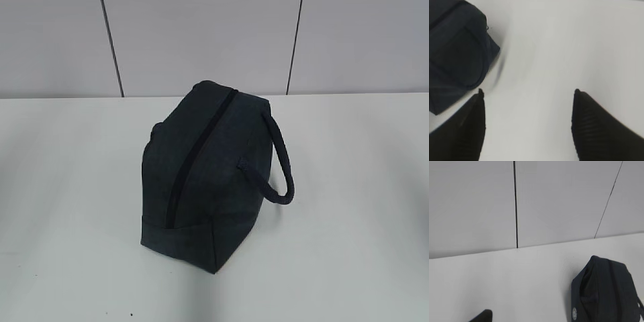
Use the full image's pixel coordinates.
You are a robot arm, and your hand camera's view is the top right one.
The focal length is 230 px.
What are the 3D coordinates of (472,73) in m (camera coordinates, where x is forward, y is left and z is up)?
(0.480, 0.135, 0.015)

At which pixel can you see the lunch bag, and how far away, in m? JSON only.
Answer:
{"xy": [432, 50], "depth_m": 0.404}

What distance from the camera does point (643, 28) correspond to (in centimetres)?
64.4

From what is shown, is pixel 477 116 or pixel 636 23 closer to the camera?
pixel 477 116

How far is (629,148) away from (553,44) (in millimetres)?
566

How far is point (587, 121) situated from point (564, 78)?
484mm

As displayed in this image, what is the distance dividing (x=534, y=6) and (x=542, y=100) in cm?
31.0

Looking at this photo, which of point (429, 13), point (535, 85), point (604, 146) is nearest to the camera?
point (604, 146)

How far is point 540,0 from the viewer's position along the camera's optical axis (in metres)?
0.703

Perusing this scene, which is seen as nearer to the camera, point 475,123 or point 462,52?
point 475,123

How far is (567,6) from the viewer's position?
0.689 m

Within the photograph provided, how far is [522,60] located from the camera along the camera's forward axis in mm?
608

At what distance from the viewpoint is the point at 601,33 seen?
63.9 centimetres

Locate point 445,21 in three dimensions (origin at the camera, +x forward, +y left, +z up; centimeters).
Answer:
(42.8, 17.4, 11.2)

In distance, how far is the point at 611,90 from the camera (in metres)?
0.563

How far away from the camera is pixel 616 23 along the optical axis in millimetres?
654

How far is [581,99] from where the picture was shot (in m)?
0.110

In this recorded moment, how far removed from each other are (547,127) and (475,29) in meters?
0.265
